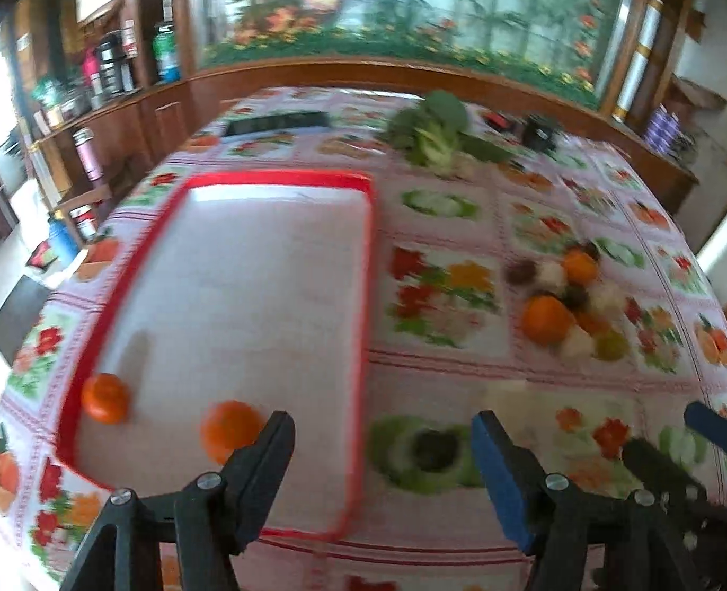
Query: How much depth separates point (492,534) from point (305,247)? Roughly is fine.
Result: 5 inches
Query: Looking at this photo, what's the depth of point (505,304)? Roughly is fine.
Result: 10 inches
Query: Depth of point (366,362) from the viewer? Roughly is fine.
Result: 8 inches
Query: depth check: point (407,299) beyond point (576,229)? Answer yes or no.
Result: no
Query: Tell me the distance between the camera and point (235,354). Roughly is fine.
Result: 8 inches
Query: Not the pixel distance, the real one: how far is point (492,534) from point (235,354)? Roughly is fine.
Result: 8 inches
